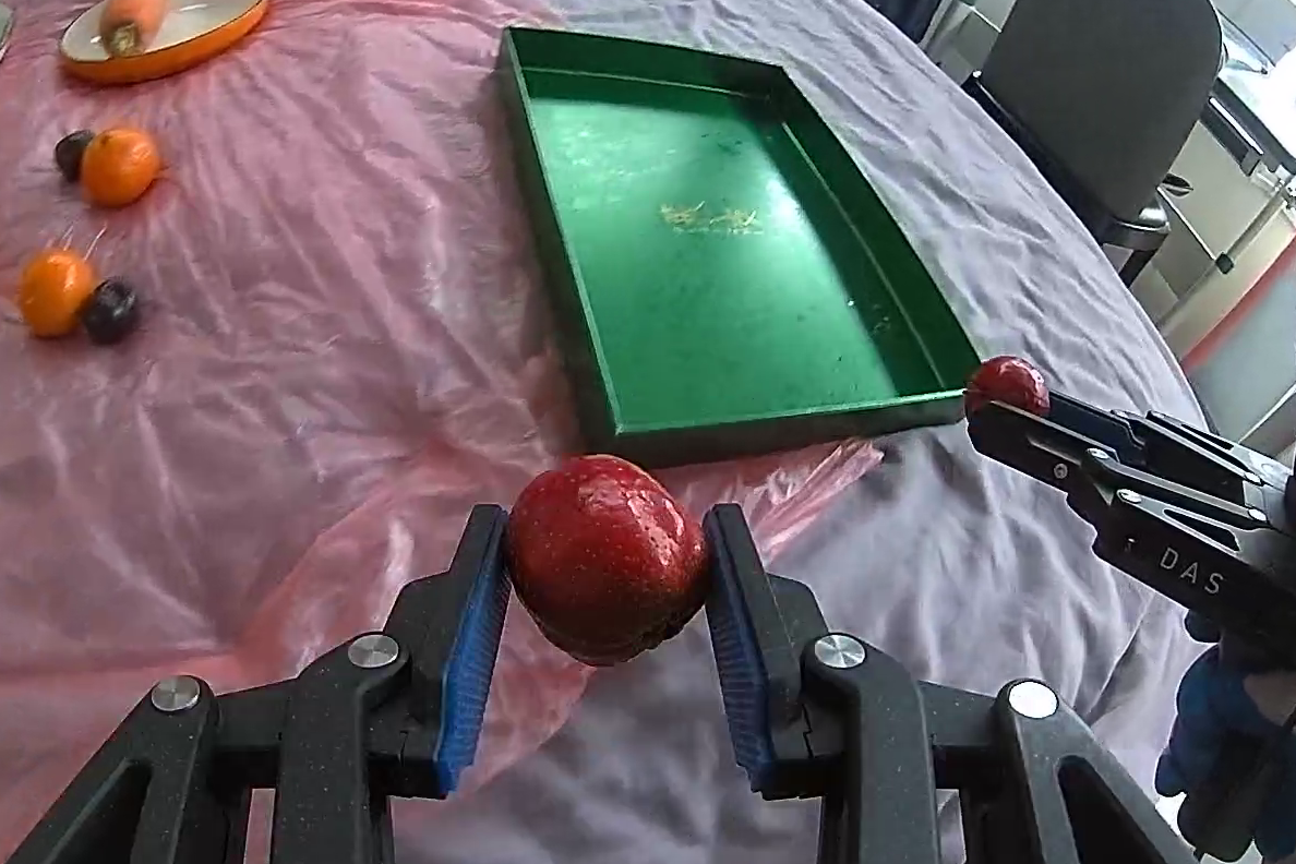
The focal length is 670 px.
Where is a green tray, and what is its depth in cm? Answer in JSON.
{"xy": [739, 291], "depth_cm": 34.8}
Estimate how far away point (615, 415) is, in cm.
24.3
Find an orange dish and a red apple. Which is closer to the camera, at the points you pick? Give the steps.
Orange dish: at (217, 6), depth ≈ 40.6 cm
Red apple: at (606, 552), depth ≈ 10.0 cm
Comparison: 10.0 < 40.6
Closer: red apple
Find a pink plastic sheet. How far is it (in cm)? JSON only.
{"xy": [278, 483], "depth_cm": 22.3}
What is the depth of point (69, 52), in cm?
32.8
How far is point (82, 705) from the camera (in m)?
0.153
